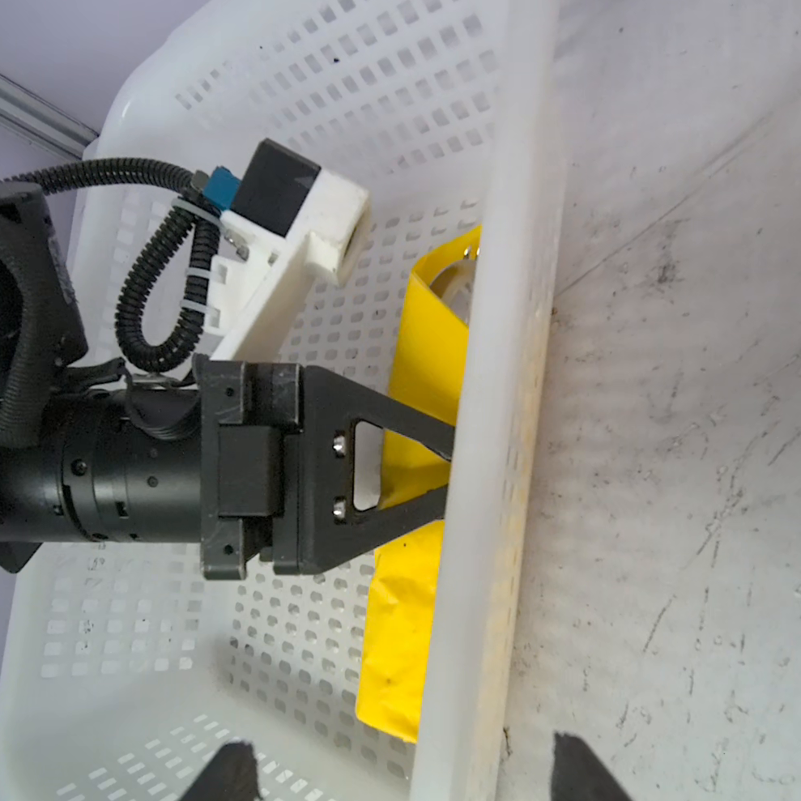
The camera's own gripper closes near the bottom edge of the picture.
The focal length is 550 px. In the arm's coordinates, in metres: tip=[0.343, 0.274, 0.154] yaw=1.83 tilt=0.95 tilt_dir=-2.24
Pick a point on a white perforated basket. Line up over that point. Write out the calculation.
White perforated basket: at (396, 80)
Where the gripper would land: (629, 678)
Offset right in the image: about -0.050 m
Offset up in the image: about 0.224 m
Image right, in the arm's axes = (cos(yaw), sin(yaw)) = (cos(1.83), sin(1.83)) = (-0.256, 0.967)
Image up, in the arm's axes = (-sin(yaw), cos(yaw)) = (-0.967, -0.256)
Move = offset right * image right + offset up * image up = -0.050 * (-0.256, 0.967) + 0.224 * (-0.967, -0.256) = (-0.204, -0.106) m
Goal = tip + move = (0.343, 0.274) + (-0.204, -0.106) = (0.139, 0.168) m
Distance to move = sqrt((-0.204)^2 + (-0.106)^2) = 0.230 m
Lined up before moving (within 0.02 m)? 0.230 >= 0.02, so no
